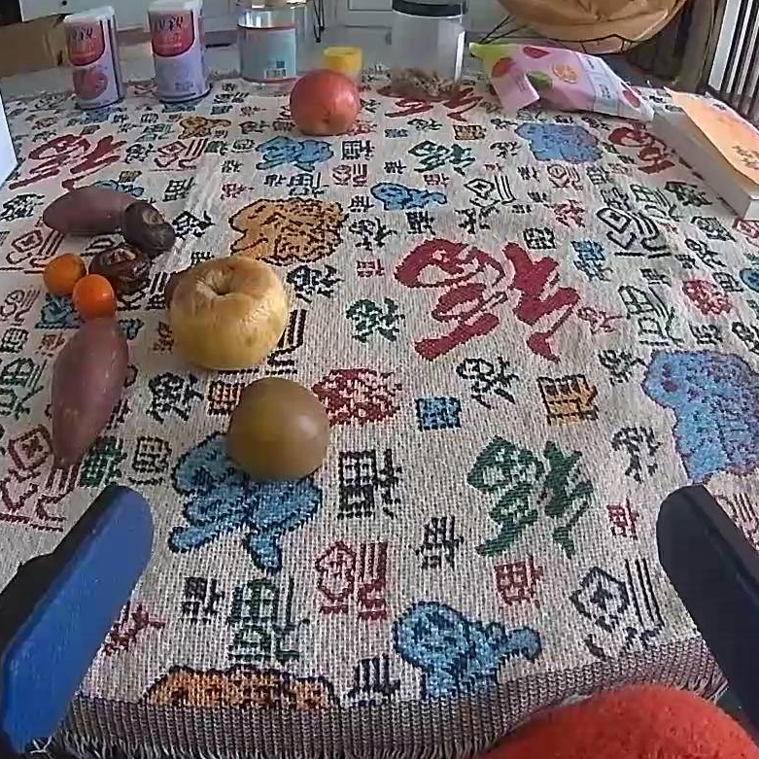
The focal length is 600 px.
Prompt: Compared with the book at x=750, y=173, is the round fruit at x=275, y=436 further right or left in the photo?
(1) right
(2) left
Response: 2

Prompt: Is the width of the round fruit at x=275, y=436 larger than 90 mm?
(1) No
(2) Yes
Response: 1

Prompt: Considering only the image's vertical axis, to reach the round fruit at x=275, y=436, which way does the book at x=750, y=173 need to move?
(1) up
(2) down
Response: 2

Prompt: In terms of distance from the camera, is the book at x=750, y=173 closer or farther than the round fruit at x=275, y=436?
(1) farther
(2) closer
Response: 1

